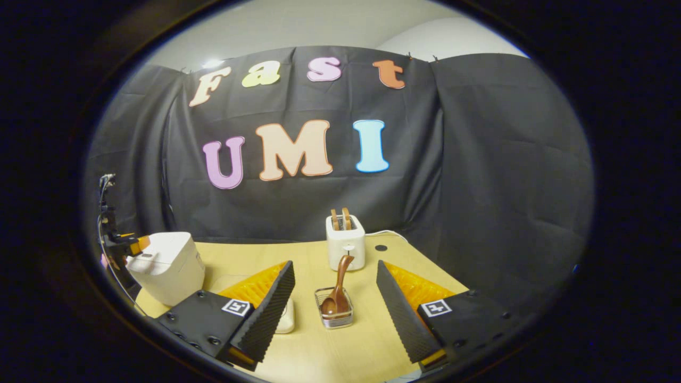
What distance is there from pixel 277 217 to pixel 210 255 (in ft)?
1.371

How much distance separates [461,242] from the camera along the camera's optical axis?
2.455ft

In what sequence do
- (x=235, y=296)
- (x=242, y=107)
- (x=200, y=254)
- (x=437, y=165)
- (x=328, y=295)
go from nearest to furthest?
(x=235, y=296) → (x=328, y=295) → (x=200, y=254) → (x=242, y=107) → (x=437, y=165)

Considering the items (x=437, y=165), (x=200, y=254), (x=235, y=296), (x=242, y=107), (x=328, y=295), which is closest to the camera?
(x=235, y=296)

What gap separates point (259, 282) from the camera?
10.1 cm

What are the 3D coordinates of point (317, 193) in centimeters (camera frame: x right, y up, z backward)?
(-11.3, 1.2, -85.0)

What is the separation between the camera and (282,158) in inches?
31.00

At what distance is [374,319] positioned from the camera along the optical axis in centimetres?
31.9

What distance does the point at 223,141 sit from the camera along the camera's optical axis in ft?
2.379

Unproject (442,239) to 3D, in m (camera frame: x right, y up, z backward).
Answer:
(0.629, -0.303, -0.880)

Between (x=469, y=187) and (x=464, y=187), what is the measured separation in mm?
32

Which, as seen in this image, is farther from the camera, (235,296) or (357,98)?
(357,98)

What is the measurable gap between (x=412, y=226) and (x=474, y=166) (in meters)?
0.529

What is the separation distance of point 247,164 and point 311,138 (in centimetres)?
36.2

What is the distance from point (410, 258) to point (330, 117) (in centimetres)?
84.1

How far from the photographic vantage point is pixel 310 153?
0.812 m

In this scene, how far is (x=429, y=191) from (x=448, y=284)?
2.031ft

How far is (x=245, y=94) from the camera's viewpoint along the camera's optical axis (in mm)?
693

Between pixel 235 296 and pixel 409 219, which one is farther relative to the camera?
pixel 409 219

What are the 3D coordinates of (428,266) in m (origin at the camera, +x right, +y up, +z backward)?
(0.328, -0.302, -0.527)

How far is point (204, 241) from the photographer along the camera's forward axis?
0.765 metres

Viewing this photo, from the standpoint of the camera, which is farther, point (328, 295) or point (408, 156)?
point (408, 156)

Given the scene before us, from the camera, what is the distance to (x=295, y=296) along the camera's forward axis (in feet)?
1.354
